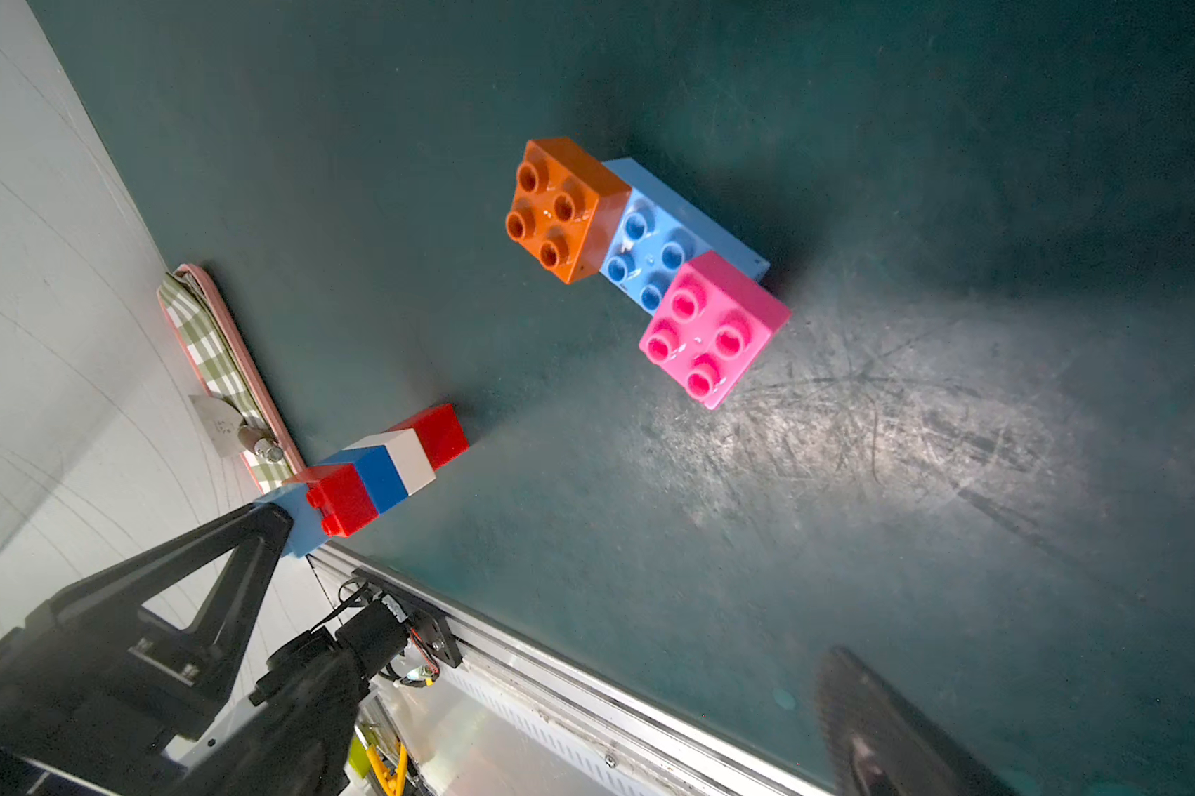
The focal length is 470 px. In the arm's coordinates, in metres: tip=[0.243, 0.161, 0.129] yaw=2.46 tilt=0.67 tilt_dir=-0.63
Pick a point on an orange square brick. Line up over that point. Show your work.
Orange square brick: at (565, 208)
Spot straight below the gripper: (775, 427)
Gap right in the picture ≈ -0.068 m
Gap up in the picture ≈ 0.072 m
Picture right, in the arm's axes = (cos(yaw), sin(yaw)) = (cos(2.46), sin(2.46)) = (-0.777, 0.630)
Picture up, in the arm's axes = (-sin(yaw), cos(yaw)) = (-0.630, -0.777)
Move = gap right × picture right + gap up × picture up = -0.068 × (-0.777, 0.630) + 0.072 × (-0.630, -0.777) = (0.007, -0.099) m
Target = tip + move = (0.243, 0.161) + (0.007, -0.099) = (0.250, 0.062) m
Length of the move = √(0.007² + (-0.099)²) = 0.099 m
Lined up before moving (within 0.02 m)? 0.099 ≥ 0.02, so no
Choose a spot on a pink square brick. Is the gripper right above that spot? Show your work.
Pink square brick: at (714, 328)
Spot straight below the gripper: (775, 427)
Gap right in the picture ≈ -0.013 m
Gap up in the picture ≈ 0.045 m
Picture right, in the arm's axes = (cos(yaw), sin(yaw)) = (cos(2.46), sin(2.46)) = (-0.777, 0.630)
Picture up, in the arm's axes = (-sin(yaw), cos(yaw)) = (-0.630, -0.777)
Move = gap right × picture right + gap up × picture up = -0.013 × (-0.777, 0.630) + 0.045 × (-0.630, -0.777) = (-0.018, -0.043) m
Target = tip + move = (0.243, 0.161) + (-0.018, -0.043) = (0.225, 0.118) m
Length of the move = √((-0.018)² + (-0.043)²) = 0.047 m
Lined up (within 0.02 m)? 0.047 ≥ 0.02, so no
